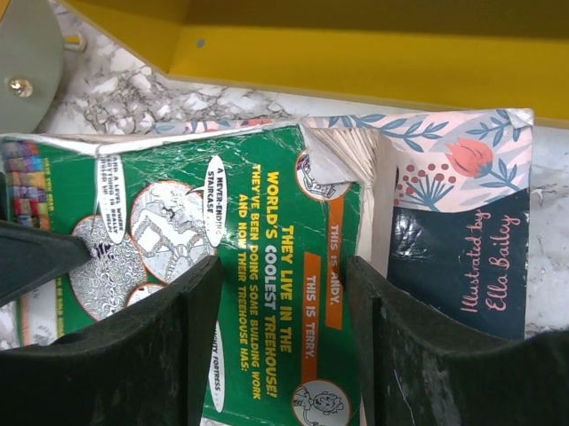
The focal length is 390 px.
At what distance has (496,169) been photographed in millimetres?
145

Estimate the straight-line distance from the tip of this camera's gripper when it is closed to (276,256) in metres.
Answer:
0.004

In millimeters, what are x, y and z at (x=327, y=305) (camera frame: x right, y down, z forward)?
(16, 35, 145)

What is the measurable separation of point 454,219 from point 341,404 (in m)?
0.084

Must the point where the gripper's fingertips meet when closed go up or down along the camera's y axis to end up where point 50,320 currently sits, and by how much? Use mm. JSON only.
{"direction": "down", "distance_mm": 37}

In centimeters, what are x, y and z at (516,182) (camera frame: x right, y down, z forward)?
(8.8, -1.2, 14.2)

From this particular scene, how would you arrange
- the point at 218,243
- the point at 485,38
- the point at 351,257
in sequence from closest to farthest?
the point at 351,257 < the point at 218,243 < the point at 485,38

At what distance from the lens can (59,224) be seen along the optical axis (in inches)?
7.63

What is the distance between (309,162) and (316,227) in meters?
0.025

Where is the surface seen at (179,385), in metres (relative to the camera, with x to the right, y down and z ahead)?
(-0.026, 0.042, 0.095)

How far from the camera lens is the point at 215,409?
0.539 feet

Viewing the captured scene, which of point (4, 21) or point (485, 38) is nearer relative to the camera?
point (485, 38)

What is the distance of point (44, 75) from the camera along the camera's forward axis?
44.9 cm

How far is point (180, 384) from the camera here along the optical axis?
97 millimetres

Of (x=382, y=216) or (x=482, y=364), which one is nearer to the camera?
(x=482, y=364)

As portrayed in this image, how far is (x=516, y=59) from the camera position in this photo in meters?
0.260

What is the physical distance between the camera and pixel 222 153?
158 mm

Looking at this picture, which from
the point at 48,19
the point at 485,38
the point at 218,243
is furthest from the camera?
the point at 48,19

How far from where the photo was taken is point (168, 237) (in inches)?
6.59

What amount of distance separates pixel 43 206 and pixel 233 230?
4.28 inches

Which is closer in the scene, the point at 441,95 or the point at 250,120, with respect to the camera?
the point at 441,95

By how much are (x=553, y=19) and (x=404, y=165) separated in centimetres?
19.6

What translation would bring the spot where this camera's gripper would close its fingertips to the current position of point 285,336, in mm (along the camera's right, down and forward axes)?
(2, 29, 1)

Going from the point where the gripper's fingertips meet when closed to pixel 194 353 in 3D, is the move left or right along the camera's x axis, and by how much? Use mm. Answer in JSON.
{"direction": "left", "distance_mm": 24}

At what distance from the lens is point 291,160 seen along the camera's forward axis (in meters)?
0.148

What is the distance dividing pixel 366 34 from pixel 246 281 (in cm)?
24.9

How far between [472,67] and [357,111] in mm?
90
